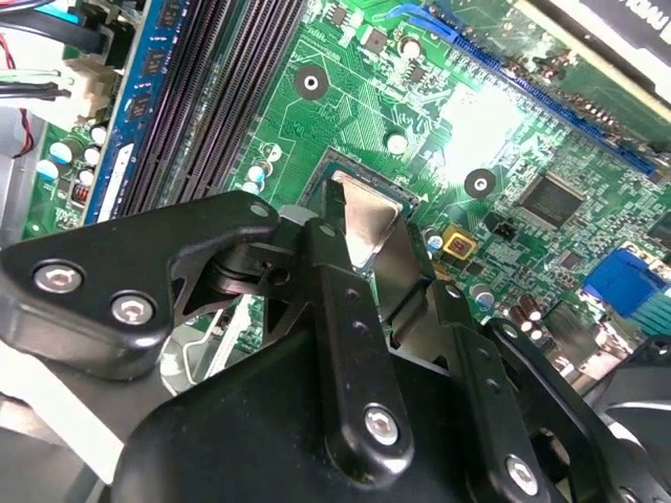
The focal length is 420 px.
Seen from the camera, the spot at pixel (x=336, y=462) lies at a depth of 60 mm.
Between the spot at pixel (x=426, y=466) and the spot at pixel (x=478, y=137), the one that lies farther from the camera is the spot at pixel (x=478, y=137).
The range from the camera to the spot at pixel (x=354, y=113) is 153 mm.
